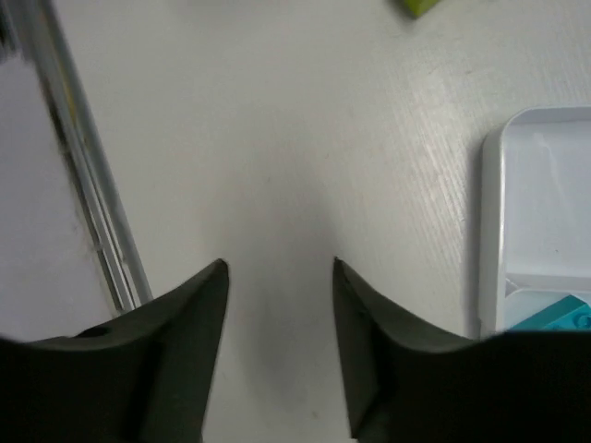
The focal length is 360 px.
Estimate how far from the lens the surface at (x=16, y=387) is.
0.040 metres, roughly.

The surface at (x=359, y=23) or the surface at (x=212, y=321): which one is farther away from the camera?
The surface at (x=359, y=23) is farther.

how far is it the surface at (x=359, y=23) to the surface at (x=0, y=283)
About 0.401 metres.

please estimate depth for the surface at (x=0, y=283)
Roughly 0.349 metres from the viewpoint.

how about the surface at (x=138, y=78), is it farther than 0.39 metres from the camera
no

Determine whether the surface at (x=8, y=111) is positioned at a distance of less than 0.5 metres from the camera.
yes

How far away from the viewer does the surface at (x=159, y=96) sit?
It's about 0.297 metres away.

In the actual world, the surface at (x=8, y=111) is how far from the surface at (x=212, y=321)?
roughly 0.347 metres

